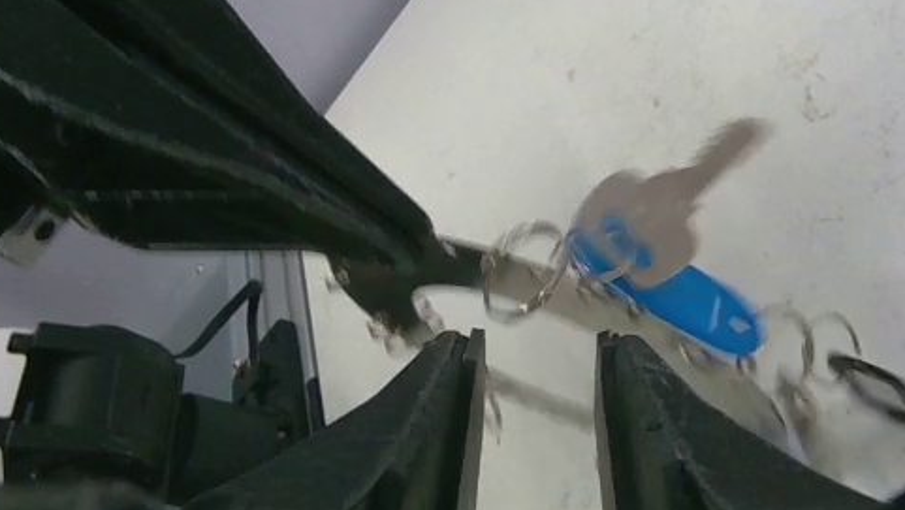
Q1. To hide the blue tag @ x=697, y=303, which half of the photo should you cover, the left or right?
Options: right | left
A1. right

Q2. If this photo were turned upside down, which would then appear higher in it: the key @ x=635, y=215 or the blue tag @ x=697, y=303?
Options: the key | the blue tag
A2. the blue tag

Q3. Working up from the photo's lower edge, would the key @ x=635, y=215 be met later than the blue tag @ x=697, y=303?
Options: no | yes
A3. yes

